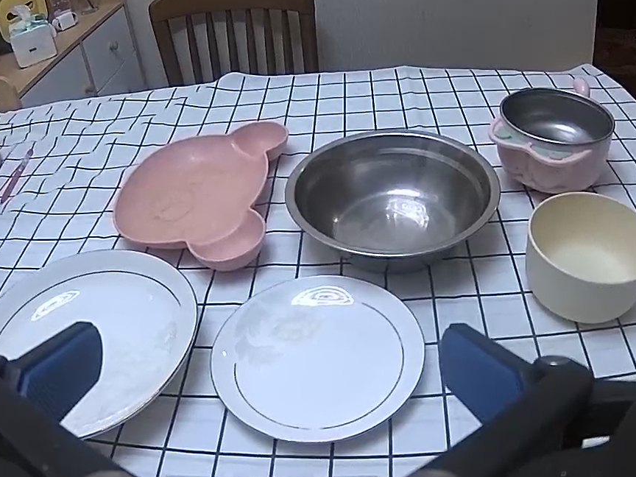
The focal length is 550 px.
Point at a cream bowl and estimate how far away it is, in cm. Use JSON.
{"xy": [592, 255], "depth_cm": 41.8}
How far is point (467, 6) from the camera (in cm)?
128.7
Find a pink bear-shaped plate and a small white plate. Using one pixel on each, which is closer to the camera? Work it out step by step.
Pink bear-shaped plate: pixel (198, 193), depth ~ 58.9 cm
Small white plate: pixel (323, 355), depth ~ 38.8 cm
Compare the depths: 38.8 < 58.9
Closer: small white plate
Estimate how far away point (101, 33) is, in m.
1.227
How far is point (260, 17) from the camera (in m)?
1.331
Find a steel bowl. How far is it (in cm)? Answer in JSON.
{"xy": [393, 200], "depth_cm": 53.0}
